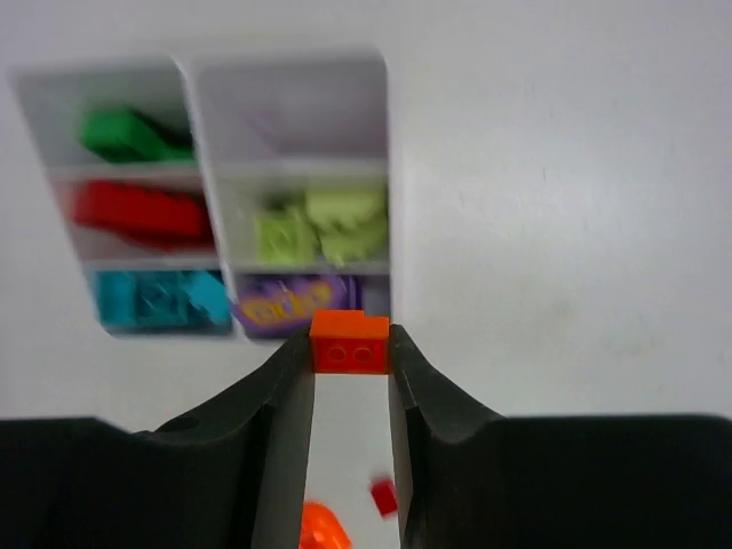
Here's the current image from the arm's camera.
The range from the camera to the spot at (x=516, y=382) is 32 cm.
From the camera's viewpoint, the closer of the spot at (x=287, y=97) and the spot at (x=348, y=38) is the spot at (x=287, y=97).
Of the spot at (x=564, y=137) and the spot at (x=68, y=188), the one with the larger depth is the spot at (x=564, y=137).
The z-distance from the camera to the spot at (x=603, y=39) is 31 cm.
